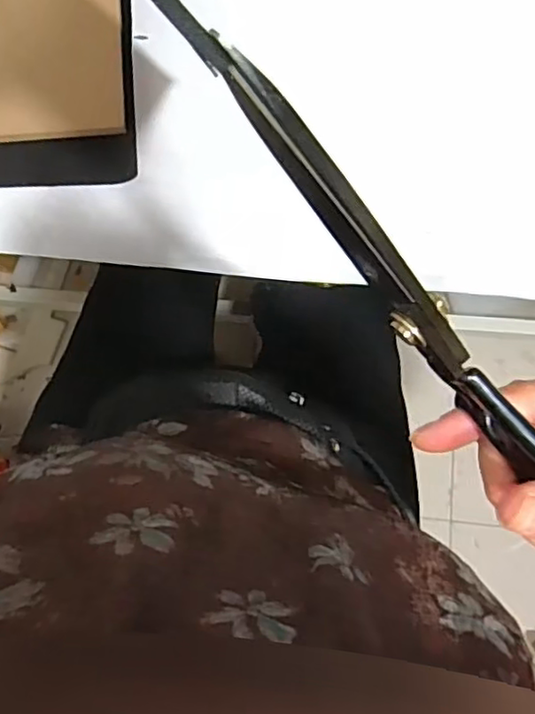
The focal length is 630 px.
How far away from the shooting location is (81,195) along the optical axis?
1.568ft

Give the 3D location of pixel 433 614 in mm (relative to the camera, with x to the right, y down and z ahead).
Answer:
(73, 114, 300)

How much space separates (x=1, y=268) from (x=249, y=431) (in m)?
0.882

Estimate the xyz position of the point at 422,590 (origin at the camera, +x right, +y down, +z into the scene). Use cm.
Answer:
(7.1, 10.7, 31.1)

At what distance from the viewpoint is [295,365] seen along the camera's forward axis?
25.65 inches

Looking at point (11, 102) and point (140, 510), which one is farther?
point (11, 102)

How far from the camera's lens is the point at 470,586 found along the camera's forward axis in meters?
0.329

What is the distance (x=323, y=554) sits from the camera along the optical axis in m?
0.294

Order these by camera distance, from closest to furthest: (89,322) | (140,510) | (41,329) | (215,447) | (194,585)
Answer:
(194,585), (140,510), (215,447), (89,322), (41,329)

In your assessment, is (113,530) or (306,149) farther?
(113,530)

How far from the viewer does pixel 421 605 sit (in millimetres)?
302

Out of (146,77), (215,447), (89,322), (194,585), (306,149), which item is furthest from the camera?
(89,322)

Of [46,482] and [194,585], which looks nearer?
[194,585]

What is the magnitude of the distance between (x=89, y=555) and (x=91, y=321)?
488mm

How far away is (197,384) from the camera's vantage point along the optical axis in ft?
1.705

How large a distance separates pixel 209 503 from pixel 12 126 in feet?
1.190

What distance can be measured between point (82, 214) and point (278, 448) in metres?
0.236

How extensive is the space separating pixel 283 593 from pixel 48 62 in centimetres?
44.7

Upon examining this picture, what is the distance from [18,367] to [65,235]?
788 millimetres

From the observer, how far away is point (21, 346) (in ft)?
3.918

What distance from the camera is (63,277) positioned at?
3.924 feet

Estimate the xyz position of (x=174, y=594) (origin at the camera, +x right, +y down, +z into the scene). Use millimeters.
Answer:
(-37, 91, 250)

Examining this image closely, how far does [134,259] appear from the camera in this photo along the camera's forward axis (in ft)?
1.641
